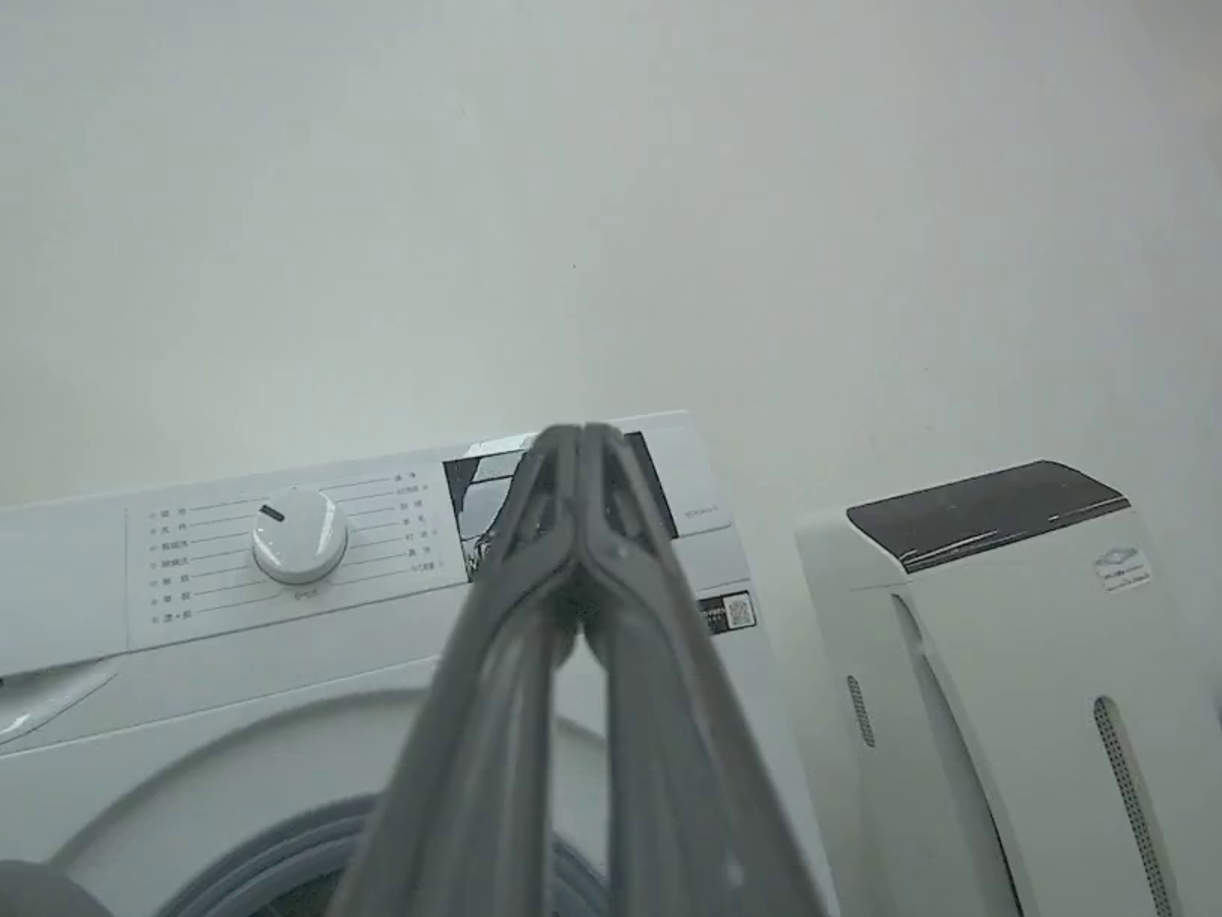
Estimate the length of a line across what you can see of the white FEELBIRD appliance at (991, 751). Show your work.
Real size ≈ 40.1 cm
Opposite edges: (860, 783), (1208, 699)
Apparent size = √((1208 - 860)² + (783 - 699)²) = 358 px
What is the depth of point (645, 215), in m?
1.166
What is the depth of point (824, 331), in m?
1.179
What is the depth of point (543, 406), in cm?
106.0
